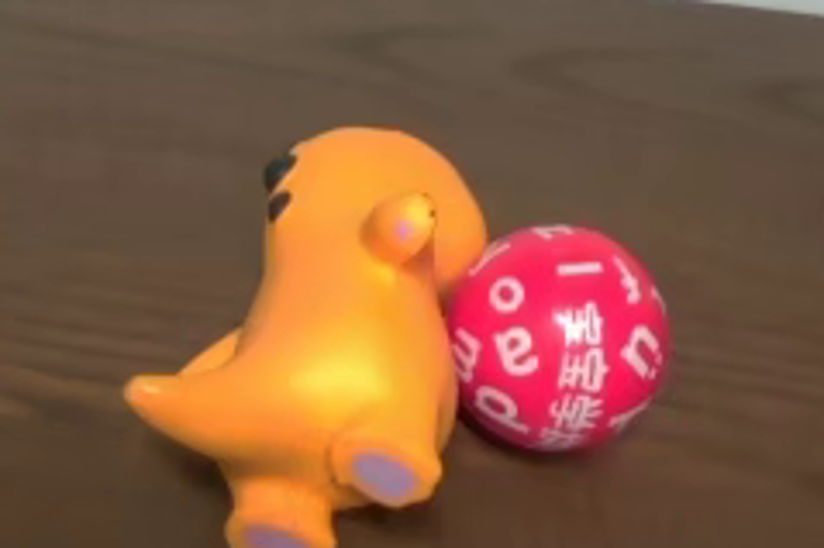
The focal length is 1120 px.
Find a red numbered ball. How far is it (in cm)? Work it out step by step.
Pixel: (560, 318)
Opposite edges: (558, 229), (558, 449)
Apparent size = 449 - 229 = 220 px
Actual size ≈ 5.9 cm
Distance from the camera = focal length × actual size / apparent size = 1120 × 5.9 / 220 = 30.0 cm
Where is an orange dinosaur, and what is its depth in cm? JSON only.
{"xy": [312, 401], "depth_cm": 25.3}
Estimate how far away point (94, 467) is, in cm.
30.3
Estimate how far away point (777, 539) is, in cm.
31.0
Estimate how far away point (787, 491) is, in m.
0.326
